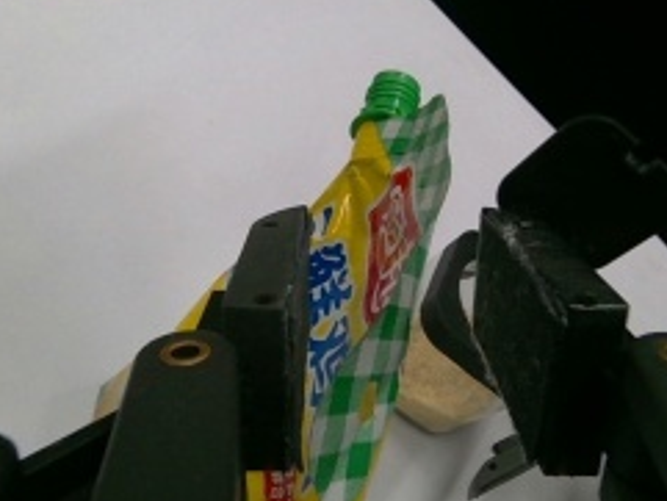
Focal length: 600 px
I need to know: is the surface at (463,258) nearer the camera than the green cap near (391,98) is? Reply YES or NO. NO
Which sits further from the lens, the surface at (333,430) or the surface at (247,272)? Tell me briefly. The surface at (333,430) sits farther back.
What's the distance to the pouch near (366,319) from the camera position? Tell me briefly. Around 172 mm.
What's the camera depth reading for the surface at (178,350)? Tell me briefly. The depth is 75 mm.
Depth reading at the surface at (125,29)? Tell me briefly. Estimated at 372 mm.
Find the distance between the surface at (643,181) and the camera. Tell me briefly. The surface at (643,181) sits about 288 mm away.
